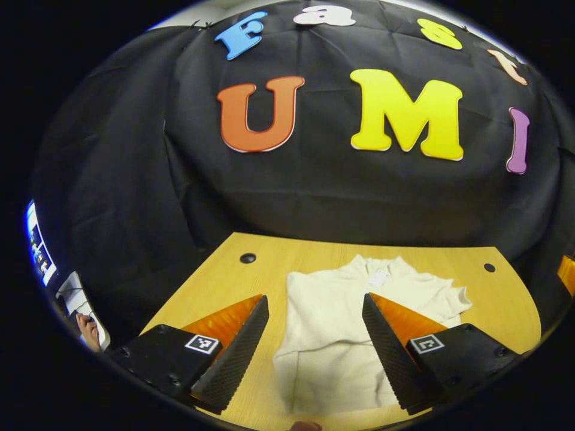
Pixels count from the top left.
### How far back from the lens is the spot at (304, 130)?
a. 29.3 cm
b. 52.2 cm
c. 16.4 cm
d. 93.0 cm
b

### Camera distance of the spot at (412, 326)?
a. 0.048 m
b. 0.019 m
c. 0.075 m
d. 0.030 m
c

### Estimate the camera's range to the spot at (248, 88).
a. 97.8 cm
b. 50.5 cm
b

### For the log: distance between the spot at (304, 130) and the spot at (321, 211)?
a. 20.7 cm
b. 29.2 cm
b

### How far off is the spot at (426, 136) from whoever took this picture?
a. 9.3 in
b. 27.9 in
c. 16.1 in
c

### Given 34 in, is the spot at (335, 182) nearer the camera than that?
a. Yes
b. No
a

